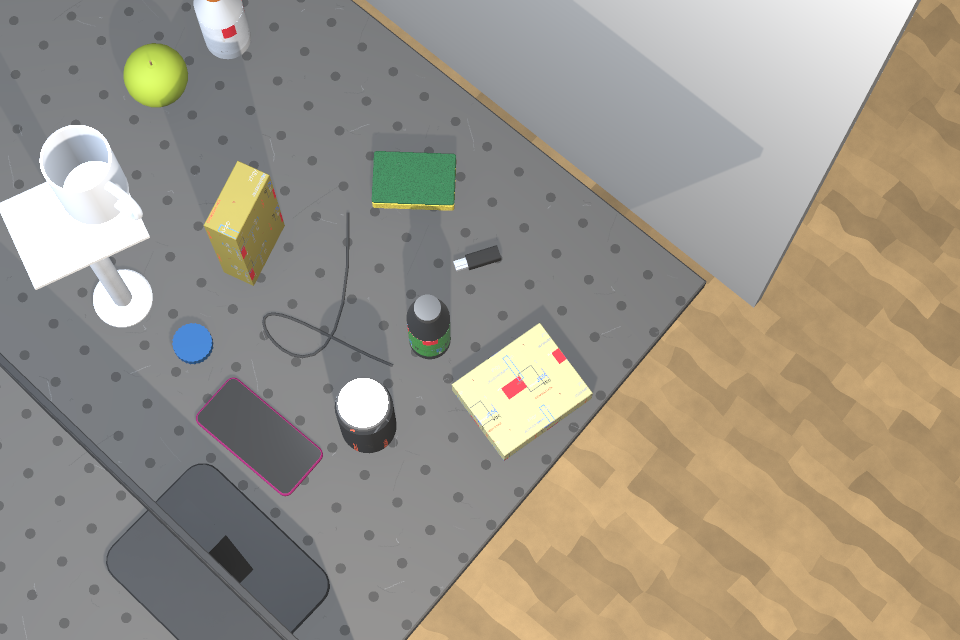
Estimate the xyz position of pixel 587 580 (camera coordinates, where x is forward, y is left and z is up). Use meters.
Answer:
(3.221, -0.170, -0.412)

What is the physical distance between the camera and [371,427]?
2236 millimetres

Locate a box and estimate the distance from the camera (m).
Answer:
(522, 391), 2.349 m

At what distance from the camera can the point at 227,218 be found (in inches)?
87.91

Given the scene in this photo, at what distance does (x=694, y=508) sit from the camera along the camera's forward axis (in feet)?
10.665

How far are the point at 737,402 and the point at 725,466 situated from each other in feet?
0.352

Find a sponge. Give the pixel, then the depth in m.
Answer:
(414,180), 2.418 m

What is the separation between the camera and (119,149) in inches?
96.64

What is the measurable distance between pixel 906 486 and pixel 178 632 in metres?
1.406

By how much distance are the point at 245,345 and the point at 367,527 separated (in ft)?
0.854

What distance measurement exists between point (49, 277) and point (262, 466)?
0.390m

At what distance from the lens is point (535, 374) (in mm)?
2355

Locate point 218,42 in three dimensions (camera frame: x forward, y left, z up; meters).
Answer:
(2.433, 0.312, 0.332)

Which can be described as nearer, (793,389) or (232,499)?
(232,499)

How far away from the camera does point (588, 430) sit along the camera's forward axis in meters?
3.281

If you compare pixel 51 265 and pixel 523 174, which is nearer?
pixel 51 265

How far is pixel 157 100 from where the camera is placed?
2.421 m

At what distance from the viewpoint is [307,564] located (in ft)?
7.617

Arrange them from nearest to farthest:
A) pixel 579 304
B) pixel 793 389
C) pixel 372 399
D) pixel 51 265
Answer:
pixel 51 265 < pixel 372 399 < pixel 579 304 < pixel 793 389
